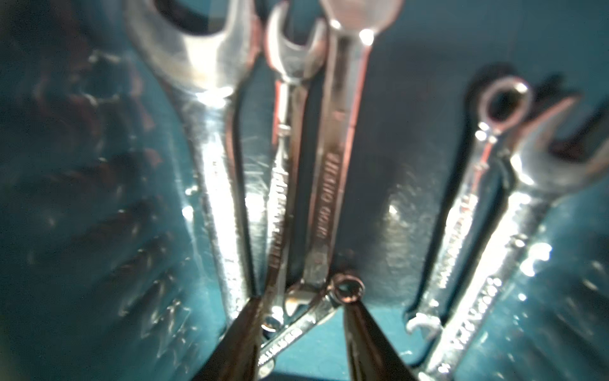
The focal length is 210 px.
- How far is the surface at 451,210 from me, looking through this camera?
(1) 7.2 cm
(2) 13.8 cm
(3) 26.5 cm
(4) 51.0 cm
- 1
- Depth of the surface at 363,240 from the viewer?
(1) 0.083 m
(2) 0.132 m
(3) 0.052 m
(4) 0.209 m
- 1
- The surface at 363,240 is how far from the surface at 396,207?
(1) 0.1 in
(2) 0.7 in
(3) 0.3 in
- 2
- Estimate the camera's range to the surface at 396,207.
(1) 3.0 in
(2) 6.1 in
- 1
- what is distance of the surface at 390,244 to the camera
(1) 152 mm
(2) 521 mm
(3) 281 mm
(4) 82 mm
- 4
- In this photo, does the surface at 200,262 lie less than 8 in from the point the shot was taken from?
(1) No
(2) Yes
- 2
